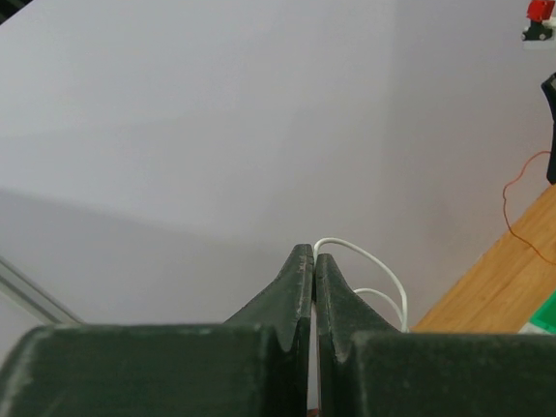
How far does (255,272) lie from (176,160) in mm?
259

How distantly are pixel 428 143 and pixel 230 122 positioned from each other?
413mm

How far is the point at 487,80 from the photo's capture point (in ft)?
2.82

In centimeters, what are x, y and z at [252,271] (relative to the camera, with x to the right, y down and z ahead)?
(-4.7, 12.3, 82.5)

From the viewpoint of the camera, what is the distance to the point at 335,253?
0.85m

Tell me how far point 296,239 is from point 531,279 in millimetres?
469

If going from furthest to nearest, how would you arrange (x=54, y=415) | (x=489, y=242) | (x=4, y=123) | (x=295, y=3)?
(x=489, y=242) > (x=295, y=3) > (x=4, y=123) > (x=54, y=415)

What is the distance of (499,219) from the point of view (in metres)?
0.92

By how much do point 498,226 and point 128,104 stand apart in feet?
2.69

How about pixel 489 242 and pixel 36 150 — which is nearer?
pixel 36 150

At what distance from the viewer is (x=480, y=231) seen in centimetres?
91.5

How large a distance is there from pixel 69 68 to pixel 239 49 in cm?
28.2

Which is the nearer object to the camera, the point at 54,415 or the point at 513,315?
the point at 54,415

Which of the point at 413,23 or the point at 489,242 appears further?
the point at 489,242

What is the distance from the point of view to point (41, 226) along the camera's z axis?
0.74 meters

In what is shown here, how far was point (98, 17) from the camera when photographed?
711 millimetres

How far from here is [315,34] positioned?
777mm

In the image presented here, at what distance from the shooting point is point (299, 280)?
0.359ft

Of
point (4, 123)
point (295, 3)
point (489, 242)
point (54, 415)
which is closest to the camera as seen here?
point (54, 415)

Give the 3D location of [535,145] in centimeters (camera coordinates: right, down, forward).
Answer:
(59.6, -14.6, 90.9)

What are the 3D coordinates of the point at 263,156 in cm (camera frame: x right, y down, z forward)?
(-2.5, -9.8, 79.5)

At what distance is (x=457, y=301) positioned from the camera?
872 millimetres

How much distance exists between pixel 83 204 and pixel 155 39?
0.31 m
